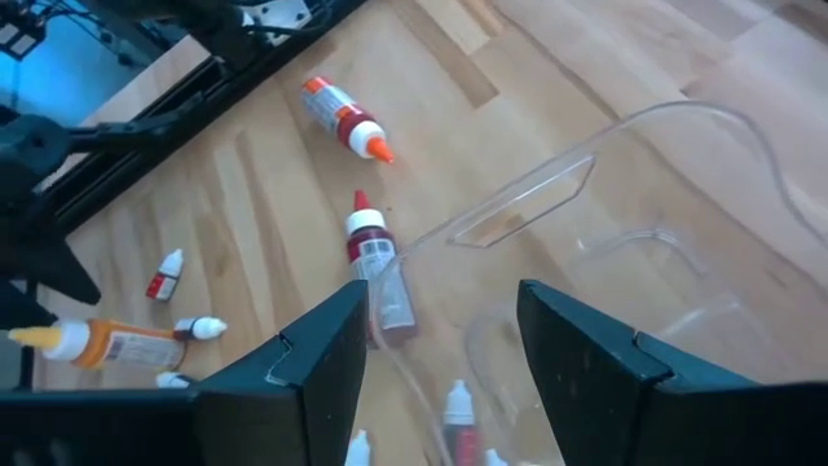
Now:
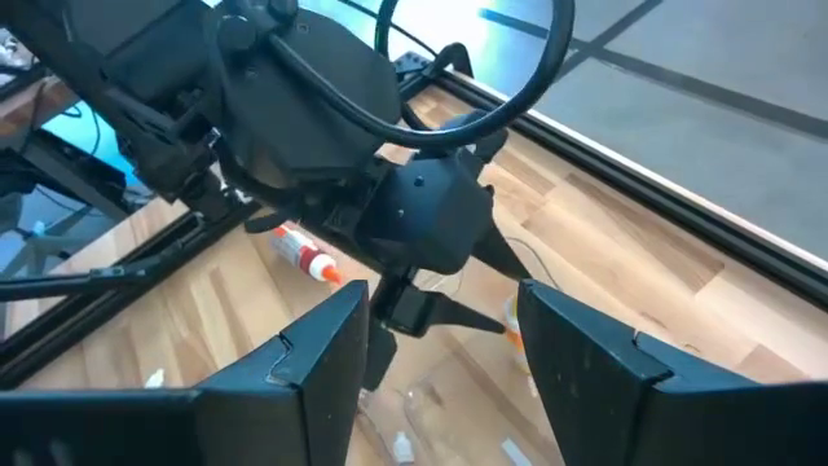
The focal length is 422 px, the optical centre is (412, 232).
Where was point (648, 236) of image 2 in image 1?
out of view
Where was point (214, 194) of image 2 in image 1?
[234, 32]
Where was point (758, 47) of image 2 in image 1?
out of view
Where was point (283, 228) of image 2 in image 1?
[319, 81]
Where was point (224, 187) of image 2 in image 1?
[248, 22]
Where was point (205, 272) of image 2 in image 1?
[230, 135]
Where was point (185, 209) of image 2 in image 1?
[206, 52]
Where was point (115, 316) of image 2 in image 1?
[139, 180]
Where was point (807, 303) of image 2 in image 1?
out of view
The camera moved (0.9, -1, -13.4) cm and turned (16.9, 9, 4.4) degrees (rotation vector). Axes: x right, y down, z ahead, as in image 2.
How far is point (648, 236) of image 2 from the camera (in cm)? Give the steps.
In image 1: out of view, so can't triangulate
Depth ≈ 40.0 cm
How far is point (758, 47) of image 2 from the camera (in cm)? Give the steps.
In image 1: out of view, so can't triangulate
Depth ≈ 161.3 cm
